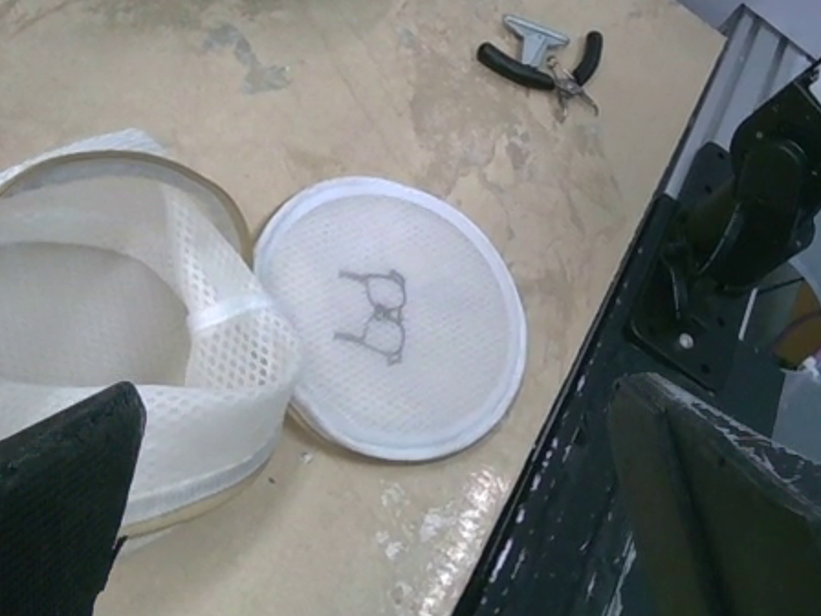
Compared with the jaws, is the bag seen at <70, 285> on the left or the right? Answer in a sentence. Answer: To bring the tool in line with the bag seen at <70, 285>, nudge it left.
What advance is still needed to bring the fingertips level with the bag seen at <70, 285> (mm)? Answer in a sentence. Answer: In the gripper's forward direction, the gap from the tips to the bag seen at <70, 285> measures 156 millimeters.
